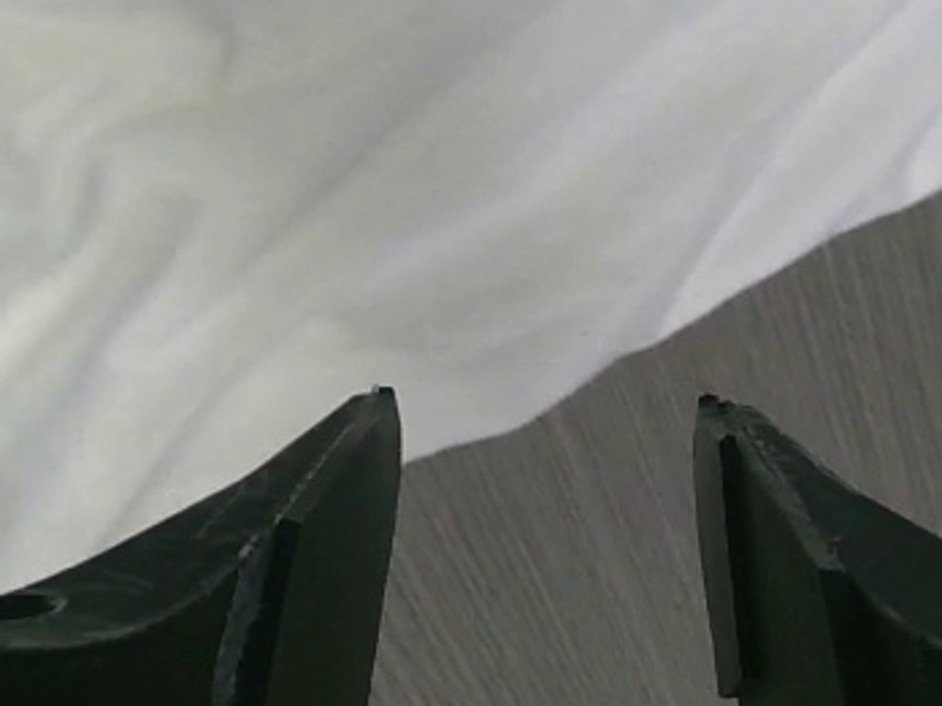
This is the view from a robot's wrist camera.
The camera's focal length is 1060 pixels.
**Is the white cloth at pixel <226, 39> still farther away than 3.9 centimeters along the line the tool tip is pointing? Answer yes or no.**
Yes

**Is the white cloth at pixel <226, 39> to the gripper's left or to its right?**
Left

